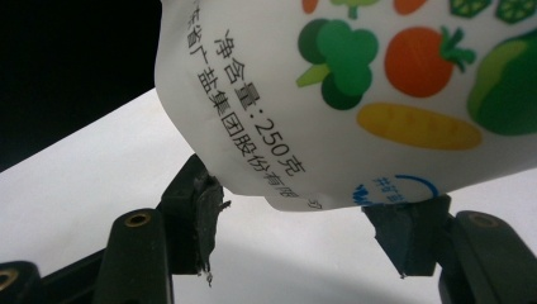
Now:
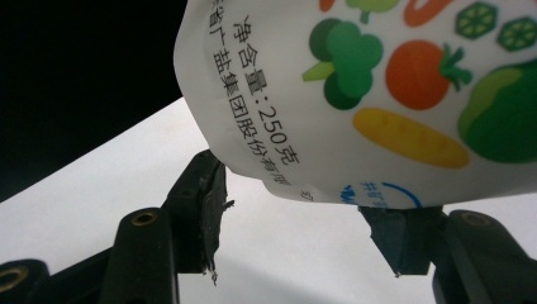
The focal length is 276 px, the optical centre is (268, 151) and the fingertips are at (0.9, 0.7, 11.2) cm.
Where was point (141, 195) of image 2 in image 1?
[123, 175]
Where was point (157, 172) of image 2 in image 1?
[141, 153]
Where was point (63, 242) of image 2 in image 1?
[41, 223]
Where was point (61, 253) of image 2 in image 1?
[38, 234]
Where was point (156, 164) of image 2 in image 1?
[140, 145]
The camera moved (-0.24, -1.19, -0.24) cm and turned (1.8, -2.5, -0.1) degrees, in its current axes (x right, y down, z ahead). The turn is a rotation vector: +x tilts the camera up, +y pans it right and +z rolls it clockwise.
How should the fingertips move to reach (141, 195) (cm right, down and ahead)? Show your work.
Match in image 1: (123, 175)
Lens distortion: small, but there's too little parallax to triangulate reliably
Estimated depth ≈ 26.8 cm
Right of the camera = (x - centre x) × depth / focal length = (141 - 268) × 26.8 / 276 = -12.3 cm
Down from the camera = (y - centre y) × depth / focal length = (195 - 151) × 26.8 / 276 = 4.3 cm
Offset = (right, down, depth) - fingertips = (-12.3, 4.3, 26.8) - (0.9, 0.7, 11.2) = (-13.2, 3.6, 15.6) cm
If I closed now, would that point be between the fingertips? no
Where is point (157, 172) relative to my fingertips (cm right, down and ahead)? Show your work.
Match in image 1: (141, 153)
Lens distortion: small
Corrected for the turn = (141, 153) rotated by (-1.8, 2.5, 0.1) degrees = (155, 161)
Parallax in y = 161 - 172 = -11 px
Pixels from centre = 161 - 151 = 10 px
Depth = (focal length × move down - pixels from centre × move ahead) / parallax = (276 × (-1.19) - 10 × (-0.24)) / (-11) = (-328.44 - (-2.4)) / (-11) = -326.04 / (-11) = 29.6 cm
Right of the camera = (x - centre x) × depth / focal length = (157 - 268) × 29.6 / 276 = -11.9 cm
Down from the camera = (y - centre y) × depth / focal length = (172 - 151) × 29.6 / 276 = 2.3 cm
Offset = (right, down, depth) - fingertips = (-11.9, 2.3, 29.6) - (0.9, 0.7, 11.2) = (-12.8, 1.6, 18.4) cm
If I closed now, would that point be between the fingertips? no
